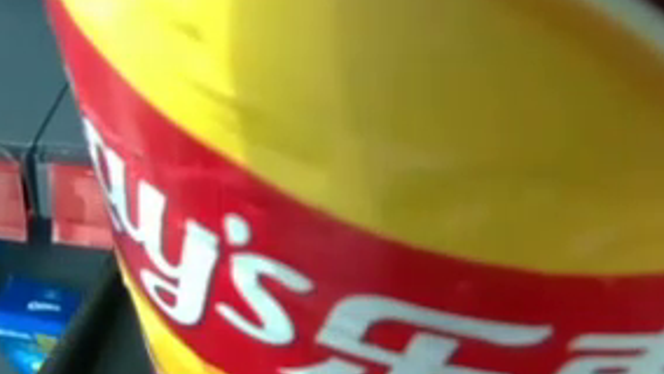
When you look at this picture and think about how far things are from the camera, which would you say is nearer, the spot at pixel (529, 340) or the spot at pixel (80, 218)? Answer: The spot at pixel (529, 340).
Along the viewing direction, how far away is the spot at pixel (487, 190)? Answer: 4.5 cm.
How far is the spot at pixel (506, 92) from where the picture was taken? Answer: 4.1 cm.
